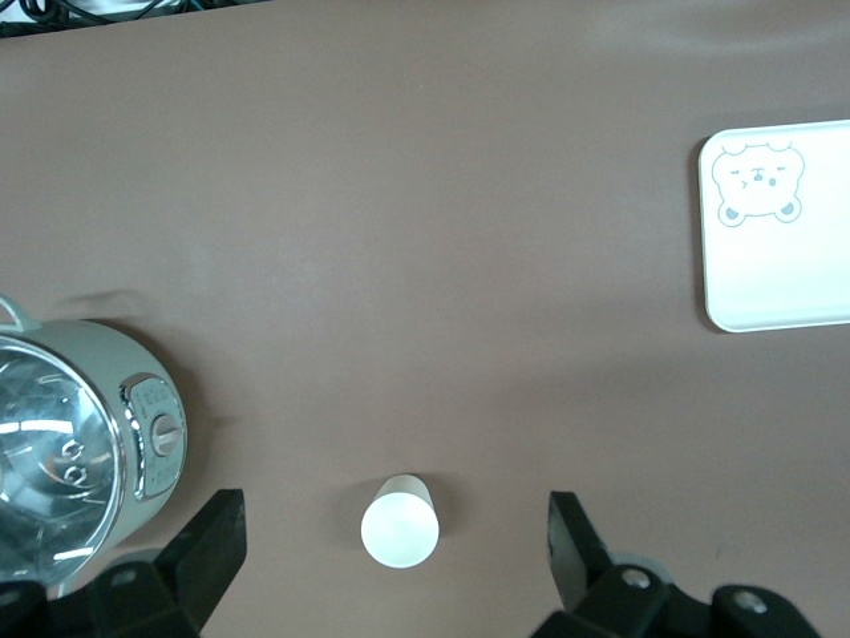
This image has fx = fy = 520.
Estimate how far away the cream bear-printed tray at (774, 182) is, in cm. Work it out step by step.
Actual size ~ 22.1 cm
Edge pixels: (773, 126), (783, 327)
Size in pixels = sqrt((783 - 773)**2 + (327 - 126)**2) = 201 px
Depth = focal length * actual size / size in pixels = 520 * 22.1 / 201 = 57.2 cm
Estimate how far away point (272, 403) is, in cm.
58.5
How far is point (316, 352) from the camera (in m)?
0.581
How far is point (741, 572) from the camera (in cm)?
59.3
